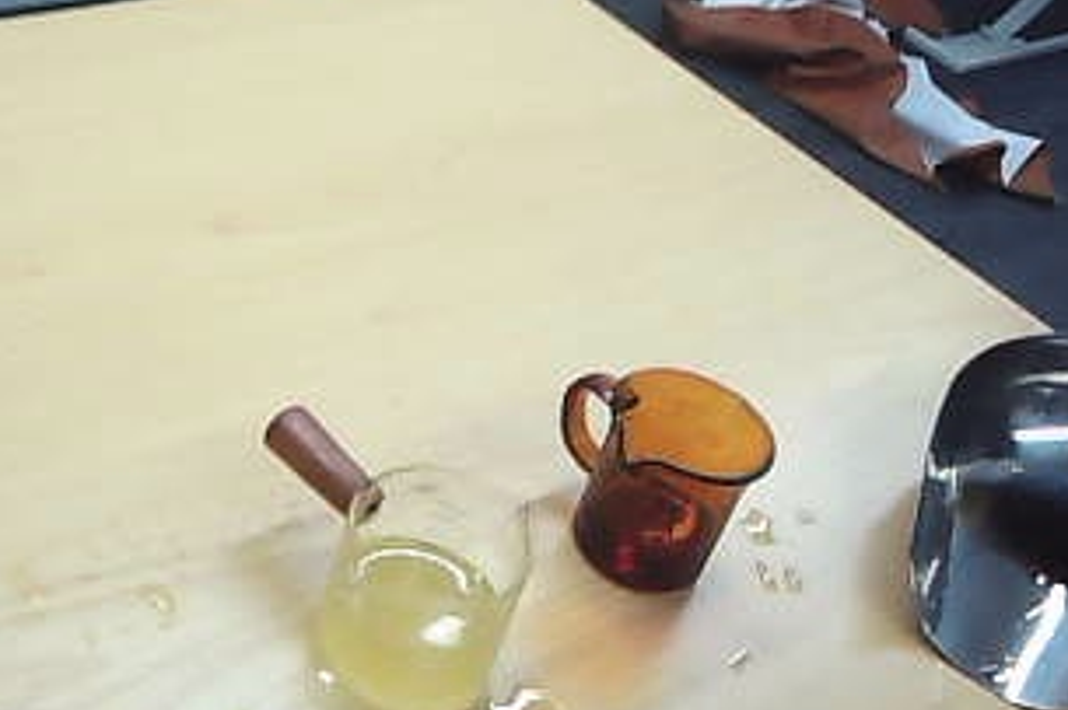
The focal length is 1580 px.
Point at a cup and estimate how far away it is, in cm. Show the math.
Position in the image: (684, 442)
Edges: (667, 368), (667, 589)
Size in pixels = 589 − 368 = 221 px
Actual size ≈ 7.9 cm
Depth = focal length × actual size ÷ size in pixels = 1580 × 7.9 ÷ 221 = 56.5 cm
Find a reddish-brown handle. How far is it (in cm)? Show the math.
Position in the image: (295, 438)
Edges: (275, 417), (354, 496)
Size in pixels = √((354 − 275)² + (496 − 417)²) = 112 px
Actual size ≈ 3.9 cm
Depth = focal length × actual size ÷ size in pixels = 1580 × 3.9 ÷ 112 = 55.0 cm
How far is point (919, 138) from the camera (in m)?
2.475
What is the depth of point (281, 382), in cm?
62.5
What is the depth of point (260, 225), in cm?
70.9
